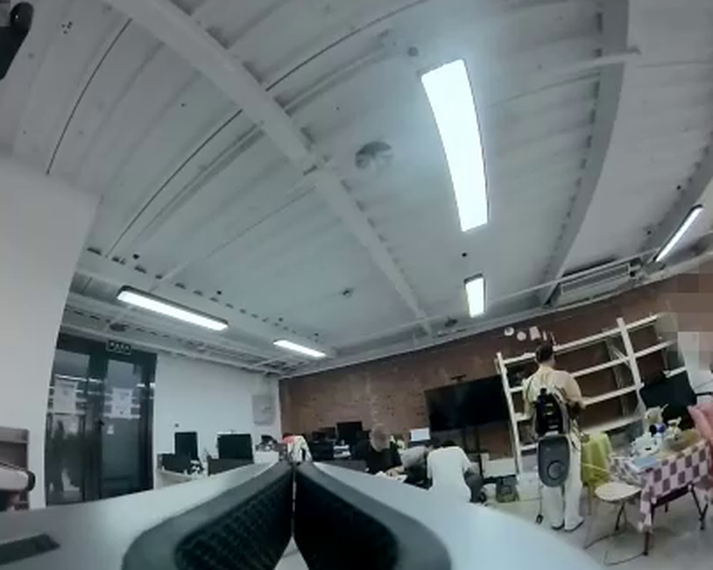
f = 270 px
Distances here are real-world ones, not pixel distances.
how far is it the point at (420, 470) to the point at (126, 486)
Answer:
4.16m
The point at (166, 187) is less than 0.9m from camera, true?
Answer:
Nope
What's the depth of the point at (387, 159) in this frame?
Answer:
1.33m
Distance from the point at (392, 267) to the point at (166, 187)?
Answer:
2.04m
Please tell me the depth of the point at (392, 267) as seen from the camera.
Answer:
2.66m
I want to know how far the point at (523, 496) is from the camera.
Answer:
2.53m
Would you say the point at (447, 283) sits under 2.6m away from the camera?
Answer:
Nope
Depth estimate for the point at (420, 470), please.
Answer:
2.92m
